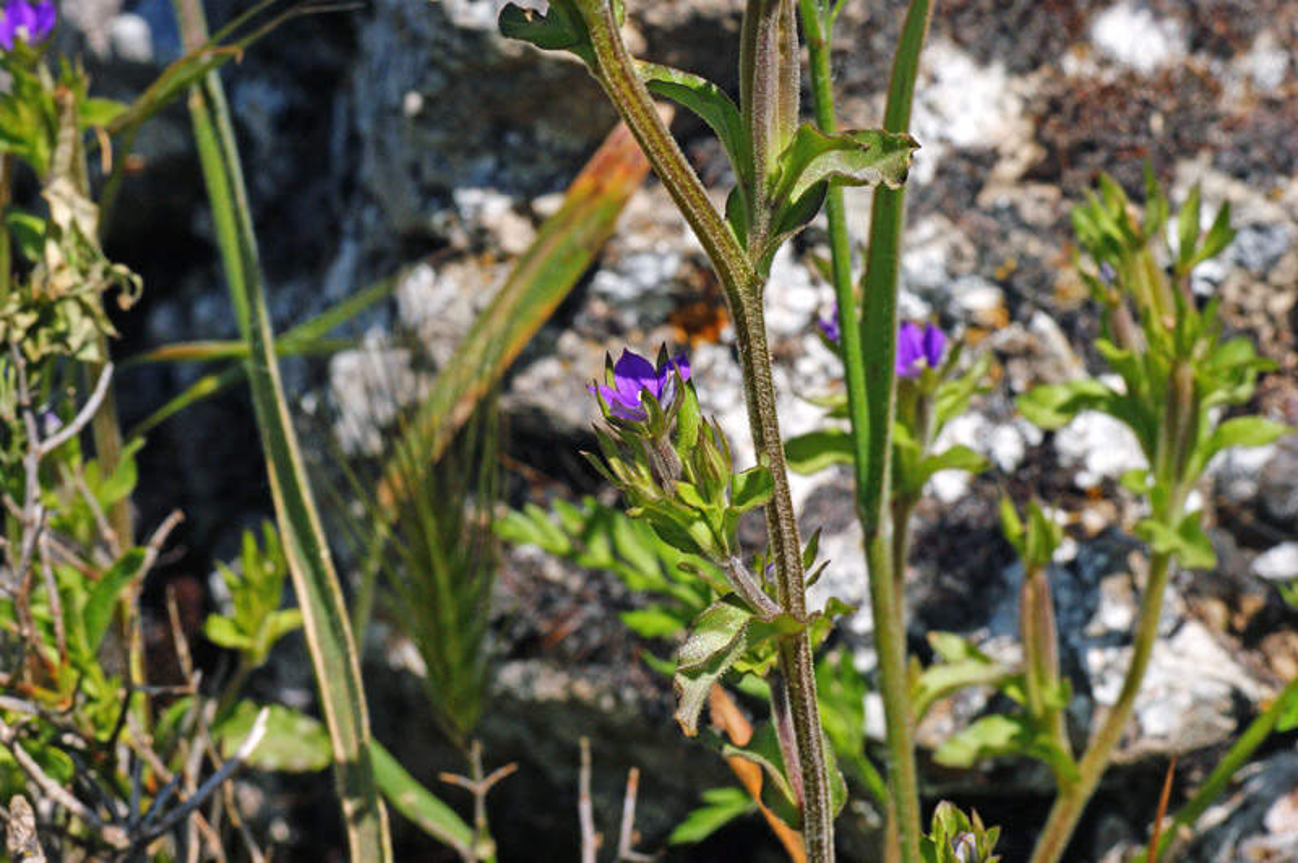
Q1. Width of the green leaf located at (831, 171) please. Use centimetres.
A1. Around 0.9 centimetres across.

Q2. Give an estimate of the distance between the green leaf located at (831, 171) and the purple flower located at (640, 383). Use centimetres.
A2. Around 3.5 centimetres, point to point.

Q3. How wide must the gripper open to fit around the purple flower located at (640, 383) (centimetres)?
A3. Probably around 1.2 centimetres.

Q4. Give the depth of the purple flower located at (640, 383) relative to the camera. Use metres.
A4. It's about 0.206 metres away.

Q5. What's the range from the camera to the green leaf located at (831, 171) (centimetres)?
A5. 20.0 centimetres or so.

